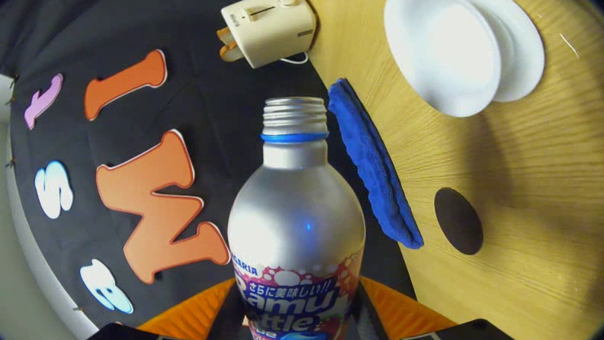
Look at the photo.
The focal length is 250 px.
(1) How far is point (423, 335) from me, looking through this camera in mm?
Solution: ~63 mm.
(2) distance camera point (293, 155)
Give it in mm.
Solution: ~94 mm.
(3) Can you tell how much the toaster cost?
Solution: No, I can't tell its price from the picture.
(4) What's the z-distance of the coaster at pixel (458, 220) from the camera in mm?
Solution: ~231 mm.
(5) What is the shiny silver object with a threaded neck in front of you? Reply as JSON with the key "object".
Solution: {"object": "bottle"}
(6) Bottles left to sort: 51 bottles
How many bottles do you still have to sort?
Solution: I still have 51 bottles to sort.
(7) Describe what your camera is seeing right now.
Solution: A silver metal bottle is close to the camera between orange-and-black gripper fingers, with a wooden table holding white dishes, a blue cloth, a dark round coaster and a small cream toaster, beside a black surface with decorative letters.
